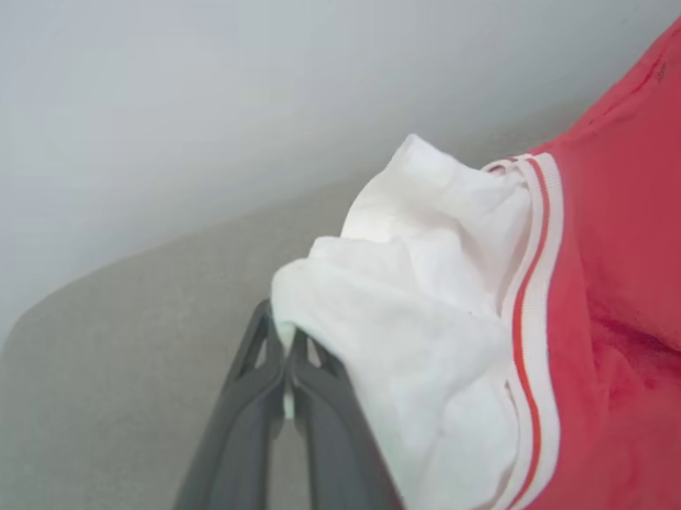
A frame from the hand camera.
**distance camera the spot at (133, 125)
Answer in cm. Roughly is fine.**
Maybe 46 cm.

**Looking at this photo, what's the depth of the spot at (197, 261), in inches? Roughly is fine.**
16 in, roughly.

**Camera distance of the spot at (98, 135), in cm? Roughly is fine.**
Its depth is about 45 cm.

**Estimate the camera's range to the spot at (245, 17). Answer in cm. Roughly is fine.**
The spot at (245, 17) sits about 42 cm away.

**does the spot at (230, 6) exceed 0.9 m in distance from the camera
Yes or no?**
no

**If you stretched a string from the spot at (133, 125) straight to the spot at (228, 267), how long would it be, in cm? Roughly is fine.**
Approximately 21 cm.

